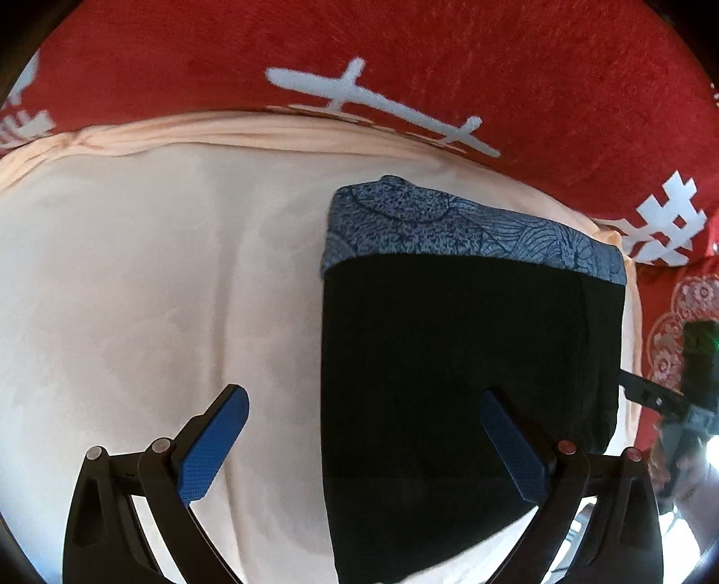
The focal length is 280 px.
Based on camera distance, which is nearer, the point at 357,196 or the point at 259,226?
the point at 357,196

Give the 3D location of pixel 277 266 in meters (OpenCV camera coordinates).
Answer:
(-0.051, -0.023, 0.161)

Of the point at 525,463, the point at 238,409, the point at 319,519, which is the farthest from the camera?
the point at 319,519

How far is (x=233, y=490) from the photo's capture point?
0.137 metres

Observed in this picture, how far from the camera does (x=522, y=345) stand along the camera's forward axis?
14.5 centimetres

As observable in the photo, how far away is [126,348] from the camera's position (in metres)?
0.120

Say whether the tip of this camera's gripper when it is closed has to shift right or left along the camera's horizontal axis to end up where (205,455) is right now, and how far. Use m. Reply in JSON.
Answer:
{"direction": "left", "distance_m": 0.050}

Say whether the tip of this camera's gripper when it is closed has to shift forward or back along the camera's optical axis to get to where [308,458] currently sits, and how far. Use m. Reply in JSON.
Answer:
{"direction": "forward", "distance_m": 0.025}

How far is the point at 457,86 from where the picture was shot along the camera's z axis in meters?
0.105

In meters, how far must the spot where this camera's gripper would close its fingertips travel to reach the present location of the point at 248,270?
0.091

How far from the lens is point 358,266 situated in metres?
0.121

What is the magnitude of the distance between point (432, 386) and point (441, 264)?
59mm

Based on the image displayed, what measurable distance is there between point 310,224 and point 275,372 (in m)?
0.093

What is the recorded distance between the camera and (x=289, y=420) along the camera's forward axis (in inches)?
6.10

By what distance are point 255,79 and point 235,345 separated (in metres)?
0.146

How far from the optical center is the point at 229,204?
6.06 inches

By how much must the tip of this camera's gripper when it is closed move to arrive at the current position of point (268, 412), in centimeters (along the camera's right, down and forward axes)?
(-5.6, 2.9, 2.1)

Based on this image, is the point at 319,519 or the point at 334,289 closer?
the point at 334,289

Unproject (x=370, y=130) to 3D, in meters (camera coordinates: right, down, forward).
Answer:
(0.005, -0.121, 0.165)

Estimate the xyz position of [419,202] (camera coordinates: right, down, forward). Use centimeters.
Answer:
(2.6, -4.8, 12.2)

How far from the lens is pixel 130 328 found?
0.404 feet

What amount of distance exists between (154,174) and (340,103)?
0.132 metres

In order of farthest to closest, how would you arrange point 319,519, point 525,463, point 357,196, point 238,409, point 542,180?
point 542,180 → point 319,519 → point 357,196 → point 238,409 → point 525,463

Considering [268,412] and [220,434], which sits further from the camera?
[268,412]

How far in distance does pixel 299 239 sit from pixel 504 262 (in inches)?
4.70

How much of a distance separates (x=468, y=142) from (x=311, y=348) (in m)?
0.162

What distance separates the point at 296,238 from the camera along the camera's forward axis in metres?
0.165
